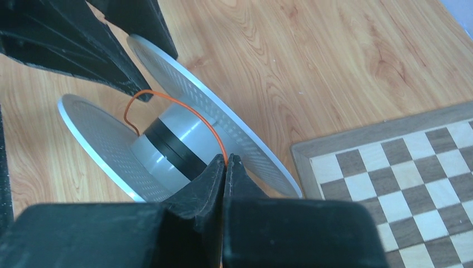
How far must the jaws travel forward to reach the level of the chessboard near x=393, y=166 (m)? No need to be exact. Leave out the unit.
0.07

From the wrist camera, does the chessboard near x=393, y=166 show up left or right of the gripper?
right

